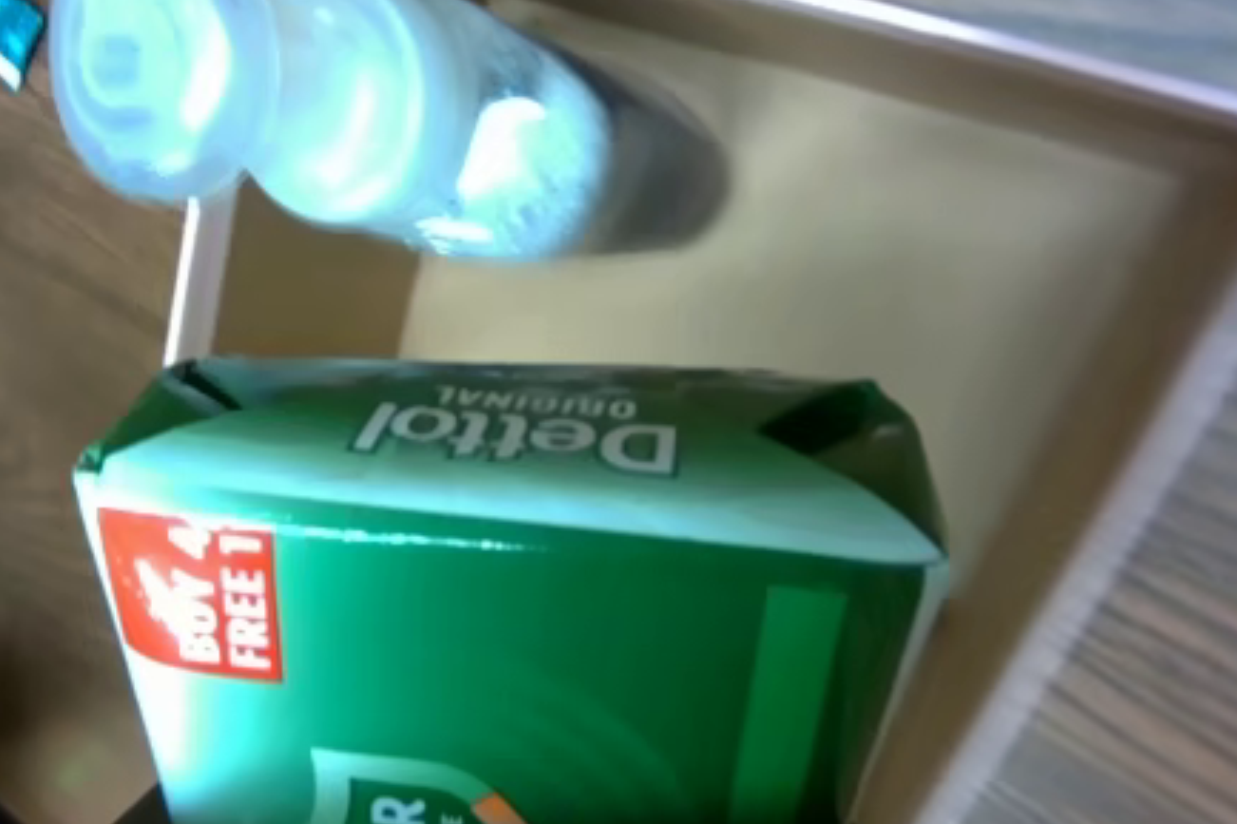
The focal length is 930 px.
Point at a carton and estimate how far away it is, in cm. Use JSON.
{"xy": [523, 597], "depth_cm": 5.5}
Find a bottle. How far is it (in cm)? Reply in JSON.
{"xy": [440, 135], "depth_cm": 14.6}
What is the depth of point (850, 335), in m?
0.242
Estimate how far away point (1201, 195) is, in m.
0.200
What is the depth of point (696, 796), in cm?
6.2
